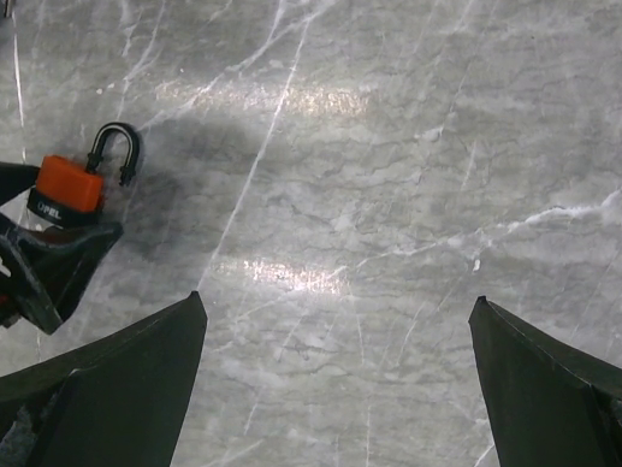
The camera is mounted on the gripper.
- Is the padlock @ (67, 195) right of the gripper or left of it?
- Left
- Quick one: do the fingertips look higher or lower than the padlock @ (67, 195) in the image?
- Lower
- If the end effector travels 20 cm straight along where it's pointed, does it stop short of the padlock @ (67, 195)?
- No
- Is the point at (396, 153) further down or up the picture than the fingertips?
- Up
